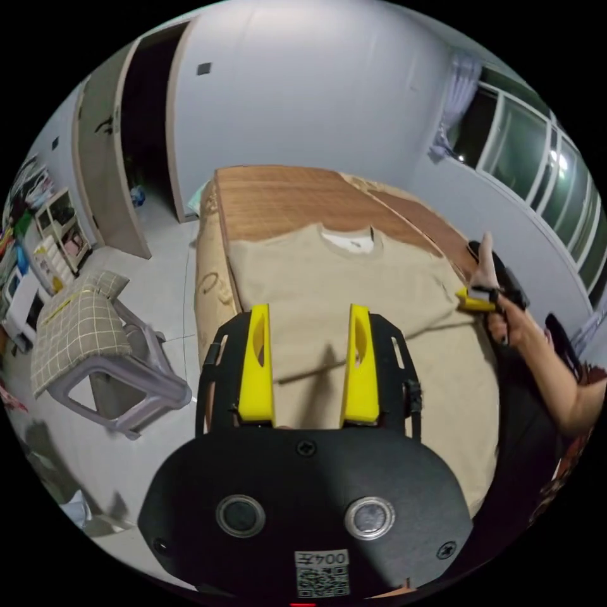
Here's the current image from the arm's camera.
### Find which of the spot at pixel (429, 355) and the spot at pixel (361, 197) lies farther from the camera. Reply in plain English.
Seen from the camera, of the spot at pixel (429, 355) and the spot at pixel (361, 197) the further one is the spot at pixel (361, 197).

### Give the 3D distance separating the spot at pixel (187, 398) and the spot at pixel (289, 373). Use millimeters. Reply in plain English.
The spot at pixel (289, 373) lies at a distance from the spot at pixel (187, 398) of about 738 mm.

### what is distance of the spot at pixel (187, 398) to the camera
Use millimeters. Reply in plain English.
The distance between the lens and the spot at pixel (187, 398) is 652 mm.

